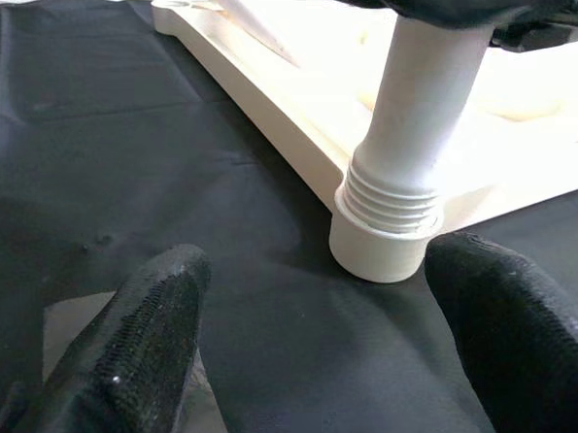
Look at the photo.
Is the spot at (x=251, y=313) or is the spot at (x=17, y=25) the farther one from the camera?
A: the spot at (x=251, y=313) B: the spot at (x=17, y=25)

B: the spot at (x=17, y=25)

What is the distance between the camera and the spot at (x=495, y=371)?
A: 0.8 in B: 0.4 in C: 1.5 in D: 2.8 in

D: 2.8 in

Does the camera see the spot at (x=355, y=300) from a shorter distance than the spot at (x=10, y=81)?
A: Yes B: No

A: Yes

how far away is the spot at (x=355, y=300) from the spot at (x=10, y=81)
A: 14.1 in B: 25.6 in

A: 14.1 in

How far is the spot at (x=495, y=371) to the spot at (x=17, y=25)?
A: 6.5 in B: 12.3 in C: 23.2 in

C: 23.2 in

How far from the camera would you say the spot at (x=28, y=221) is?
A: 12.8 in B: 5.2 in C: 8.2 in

C: 8.2 in

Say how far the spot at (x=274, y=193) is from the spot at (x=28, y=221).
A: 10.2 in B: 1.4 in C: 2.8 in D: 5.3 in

D: 5.3 in

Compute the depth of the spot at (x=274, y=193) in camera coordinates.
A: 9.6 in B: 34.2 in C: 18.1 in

A: 9.6 in

